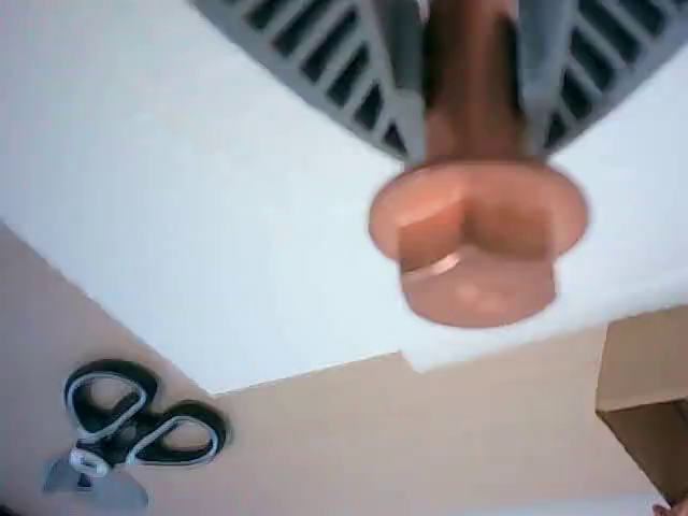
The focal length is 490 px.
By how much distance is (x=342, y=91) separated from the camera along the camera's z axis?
0.08 meters
